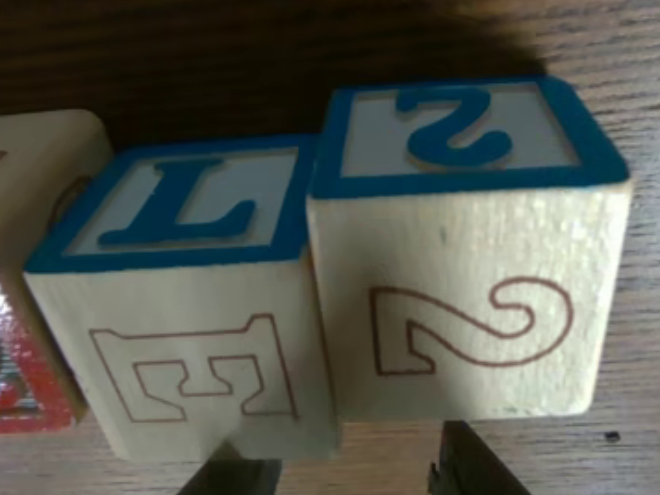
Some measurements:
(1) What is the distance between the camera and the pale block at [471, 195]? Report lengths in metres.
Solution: It's about 0.053 meters away.
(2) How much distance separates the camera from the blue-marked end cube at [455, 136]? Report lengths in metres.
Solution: 0.062 meters from the camera.
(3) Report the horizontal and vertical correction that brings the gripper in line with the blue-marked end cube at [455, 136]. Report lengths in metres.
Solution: Roughly 0.011 meters right and 0.054 meters up.
